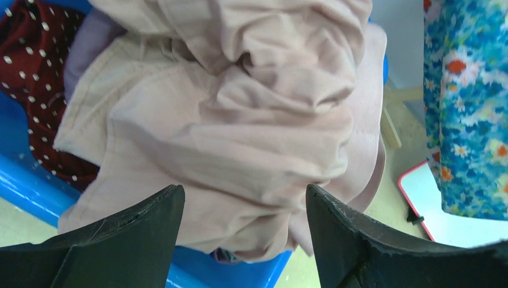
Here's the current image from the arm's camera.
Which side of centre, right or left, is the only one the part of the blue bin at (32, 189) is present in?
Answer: left
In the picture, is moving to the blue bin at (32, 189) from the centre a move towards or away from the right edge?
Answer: away from
